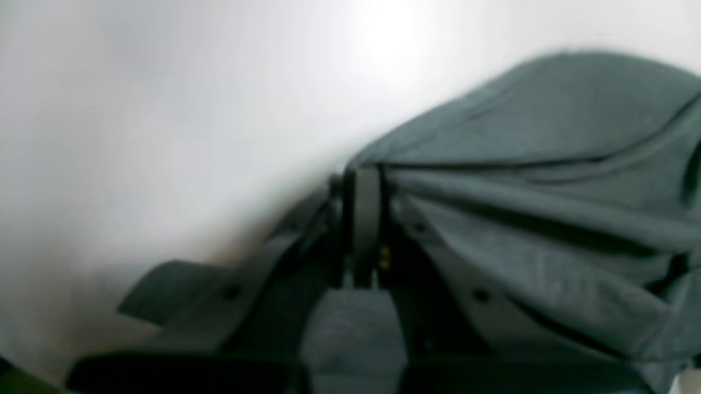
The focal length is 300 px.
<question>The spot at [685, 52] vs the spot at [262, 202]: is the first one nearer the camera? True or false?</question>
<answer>false</answer>
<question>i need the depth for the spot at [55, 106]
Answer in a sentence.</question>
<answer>I'd estimate 12.7 cm.</answer>
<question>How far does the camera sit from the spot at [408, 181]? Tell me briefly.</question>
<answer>15.0 cm from the camera.</answer>
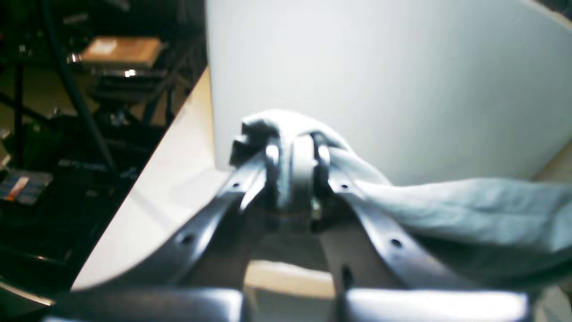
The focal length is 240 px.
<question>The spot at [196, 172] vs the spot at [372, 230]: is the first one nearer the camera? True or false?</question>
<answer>false</answer>
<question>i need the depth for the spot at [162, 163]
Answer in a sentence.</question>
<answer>I'd estimate 58.7 cm.</answer>
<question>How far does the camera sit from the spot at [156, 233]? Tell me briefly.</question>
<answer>46.1 cm from the camera.</answer>
